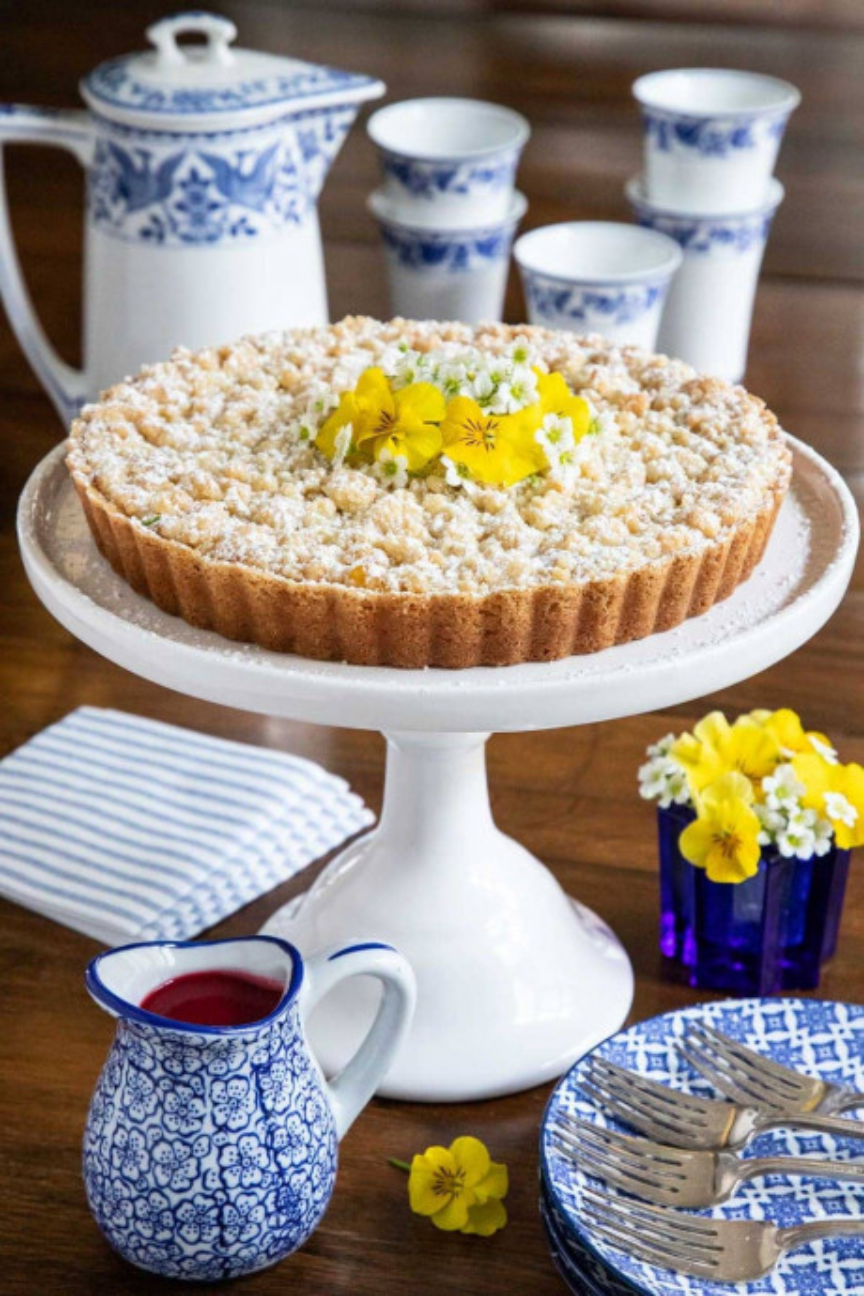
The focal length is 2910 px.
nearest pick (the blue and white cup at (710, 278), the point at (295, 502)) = point at (295, 502)
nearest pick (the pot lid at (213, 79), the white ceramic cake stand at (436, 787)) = white ceramic cake stand
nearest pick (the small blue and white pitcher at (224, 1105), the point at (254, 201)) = small blue and white pitcher at (224, 1105)
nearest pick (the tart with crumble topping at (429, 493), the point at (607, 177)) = tart with crumble topping at (429, 493)
